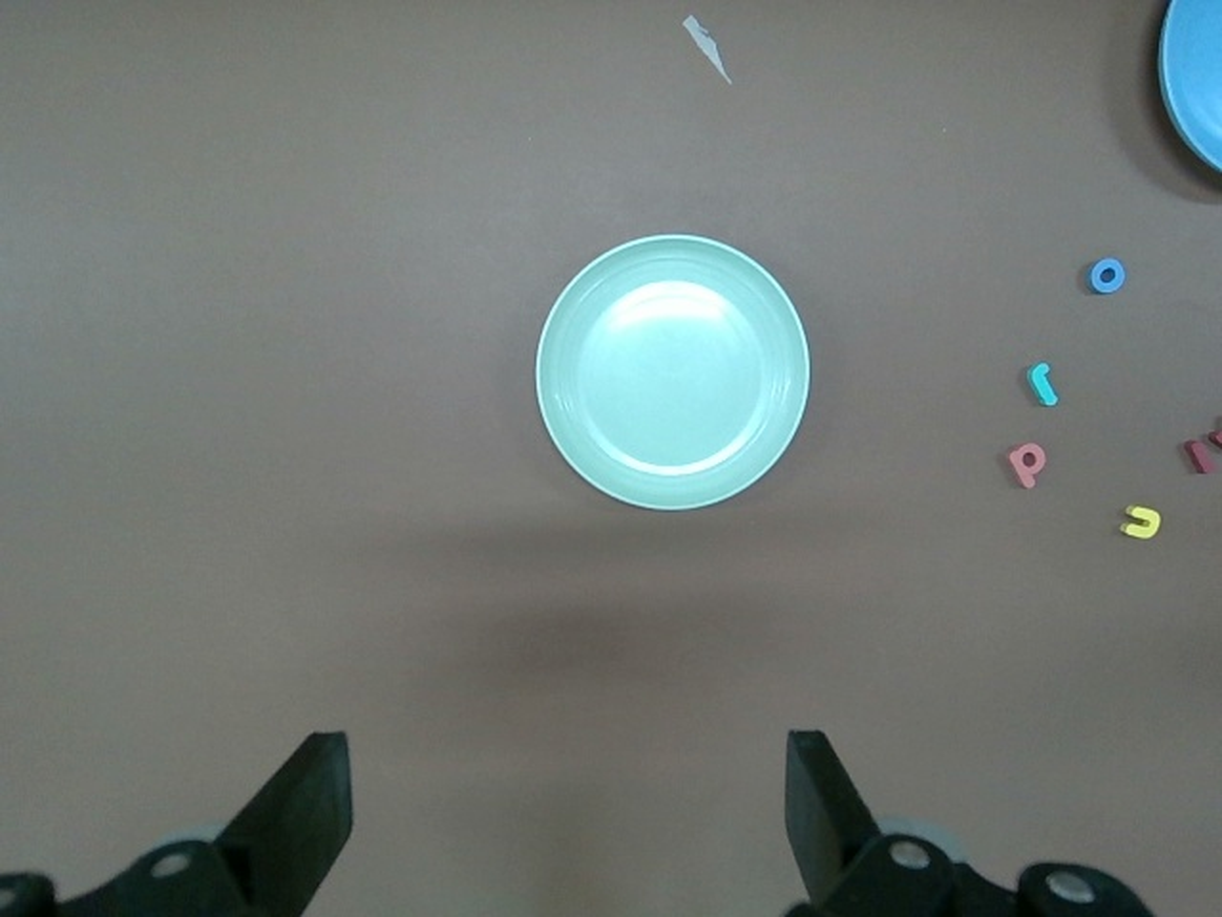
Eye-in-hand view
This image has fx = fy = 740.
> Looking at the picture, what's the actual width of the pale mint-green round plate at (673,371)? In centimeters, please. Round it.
roughly 20 cm
